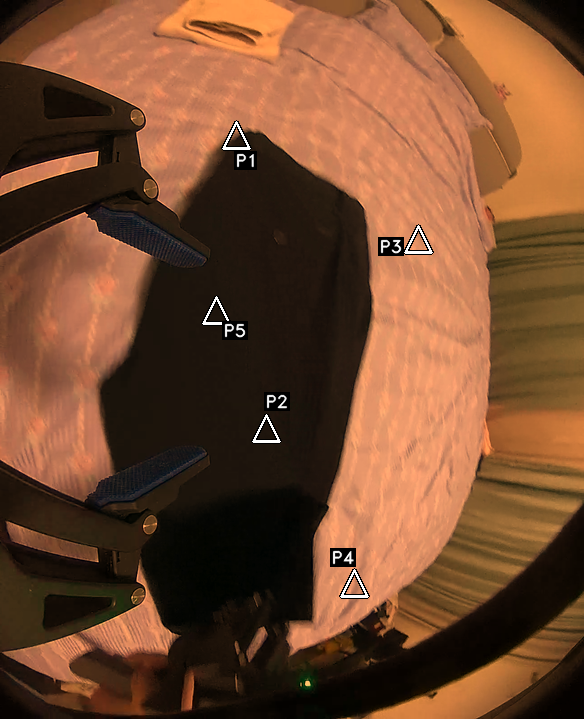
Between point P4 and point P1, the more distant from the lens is point P4.
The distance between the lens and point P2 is 23 cm.
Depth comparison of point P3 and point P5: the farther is point P3.
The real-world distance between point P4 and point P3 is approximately 60 cm.
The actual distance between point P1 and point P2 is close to 27 cm.
